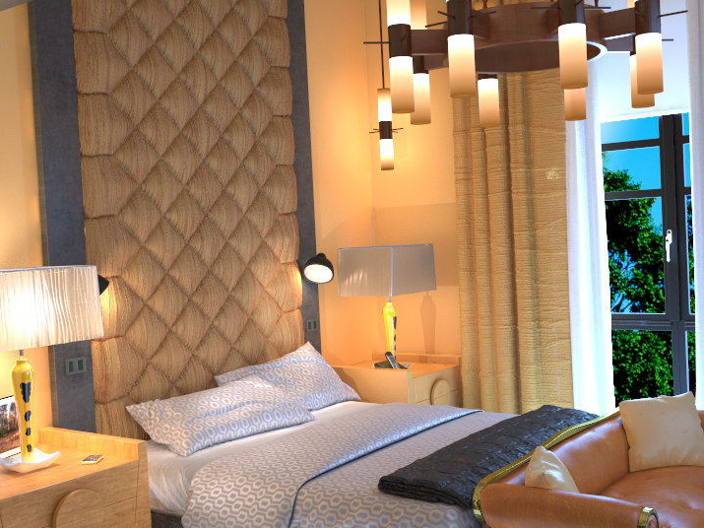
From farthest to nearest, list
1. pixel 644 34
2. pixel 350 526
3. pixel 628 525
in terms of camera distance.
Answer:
pixel 350 526
pixel 644 34
pixel 628 525

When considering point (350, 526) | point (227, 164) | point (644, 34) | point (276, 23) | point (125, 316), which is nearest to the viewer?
point (644, 34)

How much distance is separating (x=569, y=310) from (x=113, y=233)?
261 cm

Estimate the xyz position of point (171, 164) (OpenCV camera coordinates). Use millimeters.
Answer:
(-932, -518, 4561)

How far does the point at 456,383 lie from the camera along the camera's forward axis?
561 cm

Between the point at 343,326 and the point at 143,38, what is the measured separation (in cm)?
230

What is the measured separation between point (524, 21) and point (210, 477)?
2210 millimetres

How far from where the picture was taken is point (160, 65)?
4.49 metres

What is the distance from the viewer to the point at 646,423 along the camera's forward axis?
3886mm

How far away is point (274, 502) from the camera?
3.43 metres

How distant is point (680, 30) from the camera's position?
4981 mm

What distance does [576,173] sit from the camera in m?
5.01

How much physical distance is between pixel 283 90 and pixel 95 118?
4.46ft

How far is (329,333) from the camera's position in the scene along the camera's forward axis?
224 inches

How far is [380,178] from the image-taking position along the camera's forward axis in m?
6.05

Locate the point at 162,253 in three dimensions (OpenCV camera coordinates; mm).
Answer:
(-963, -53, 4492)

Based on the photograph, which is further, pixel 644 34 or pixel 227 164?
pixel 227 164

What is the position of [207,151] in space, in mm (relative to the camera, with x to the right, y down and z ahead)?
(-783, -611, 4761)

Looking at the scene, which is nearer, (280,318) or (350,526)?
(350,526)

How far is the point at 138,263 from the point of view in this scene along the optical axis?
14.3 ft

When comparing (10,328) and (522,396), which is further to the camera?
(522,396)

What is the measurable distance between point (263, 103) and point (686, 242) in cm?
261

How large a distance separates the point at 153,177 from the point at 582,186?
2.42 metres
